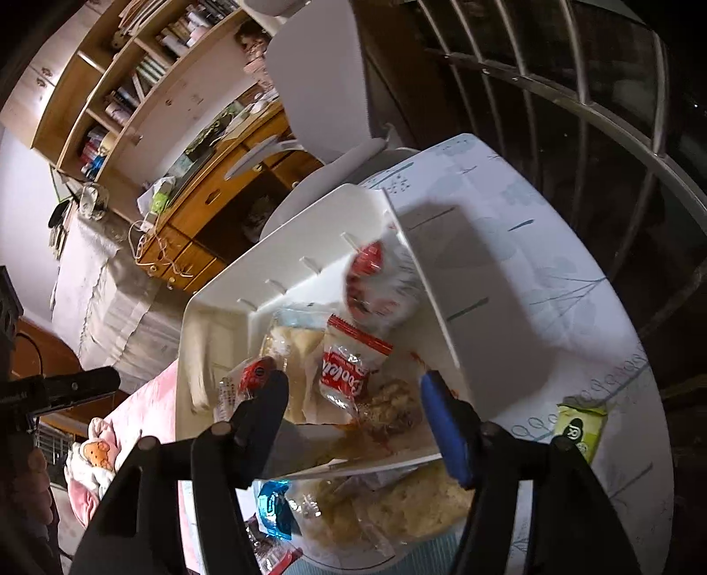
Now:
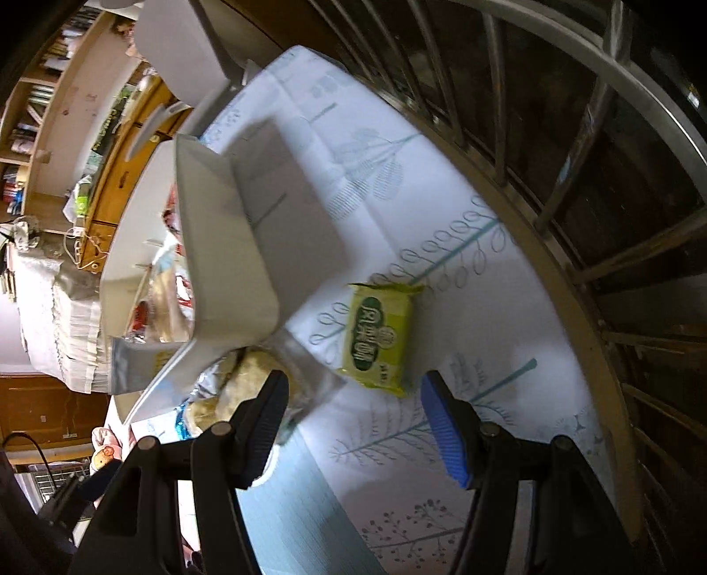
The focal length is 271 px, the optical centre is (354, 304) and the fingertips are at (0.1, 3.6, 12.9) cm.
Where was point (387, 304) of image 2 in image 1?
[587, 425]
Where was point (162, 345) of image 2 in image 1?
[313, 430]
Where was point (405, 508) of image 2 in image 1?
out of view
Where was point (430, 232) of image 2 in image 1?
[611, 368]
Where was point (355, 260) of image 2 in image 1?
[555, 382]
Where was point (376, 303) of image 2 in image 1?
[579, 423]
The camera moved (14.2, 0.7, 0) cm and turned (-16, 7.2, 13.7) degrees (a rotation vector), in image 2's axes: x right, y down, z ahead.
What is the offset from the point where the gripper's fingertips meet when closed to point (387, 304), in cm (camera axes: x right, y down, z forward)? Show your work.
Match in image 1: (587, 425)
Lens distortion: too large to triangulate
Depth by eye: about 16.0 cm
Right of the camera = (x - centre x) * depth / focal length = (387 - 354) * 16.0 / 271 = 1.9 cm
Down from the camera = (y - centre y) * depth / focal length = (304 - 304) * 16.0 / 271 = 0.0 cm
From the fingertips = (right, down, depth) - fingertips = (1.9, 0.0, 16.0) - (0.1, 3.6, 12.9) = (1.8, -3.6, 3.1) cm
Between the fingers? no
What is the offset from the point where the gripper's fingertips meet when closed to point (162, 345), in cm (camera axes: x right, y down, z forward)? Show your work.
Match in image 1: (313, 430)
Lens distortion: too large to triangulate
Depth by eye: about 19.5 cm
Right of the camera: about -17.0 cm
Down from the camera: about 3.6 cm
From the fingertips = (right, down, depth) - fingertips = (-17.0, 3.6, 19.5) - (0.1, 3.6, 12.9) = (-17.1, 0.0, 6.6) cm
Between the fingers? no
